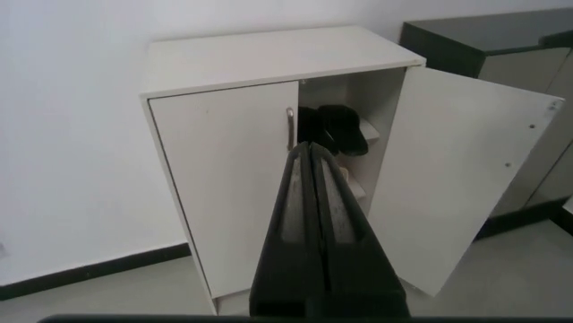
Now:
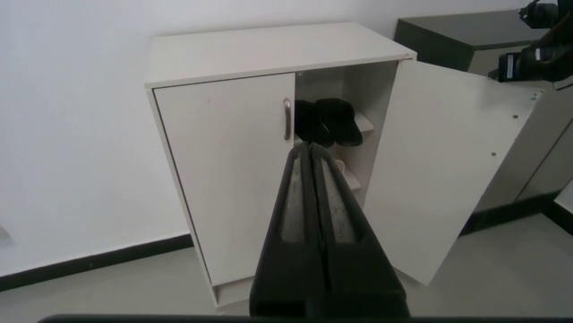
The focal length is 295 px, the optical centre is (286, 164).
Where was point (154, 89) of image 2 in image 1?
[149, 99]
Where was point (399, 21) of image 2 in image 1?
[405, 24]
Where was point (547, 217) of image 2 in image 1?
[555, 224]
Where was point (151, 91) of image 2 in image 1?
[146, 102]
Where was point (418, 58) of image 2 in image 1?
[427, 65]
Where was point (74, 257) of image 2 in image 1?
[71, 267]
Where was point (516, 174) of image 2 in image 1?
[525, 181]
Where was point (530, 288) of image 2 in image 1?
[540, 298]
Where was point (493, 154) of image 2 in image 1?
[507, 165]
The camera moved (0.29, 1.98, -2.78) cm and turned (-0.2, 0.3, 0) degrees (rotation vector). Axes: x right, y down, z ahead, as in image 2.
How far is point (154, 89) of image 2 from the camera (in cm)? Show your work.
Match in image 1: (149, 99)
Lens distortion: small
With the camera's turn undone = (149, 99) rotated by (0.2, -0.3, 0) degrees = (147, 98)
Disparity in y = 98 - 89 = 9 px, too small to triangulate
Estimated depth ≈ 46.6 cm
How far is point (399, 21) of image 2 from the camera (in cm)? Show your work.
Match in image 1: (405, 24)
Lens distortion: small
With the camera's turn undone = (405, 24) rotated by (0.2, -0.3, 0) degrees = (403, 23)
Disparity in x = 403 - 399 = 4 px, too small to triangulate
Estimated depth ≈ 84.6 cm
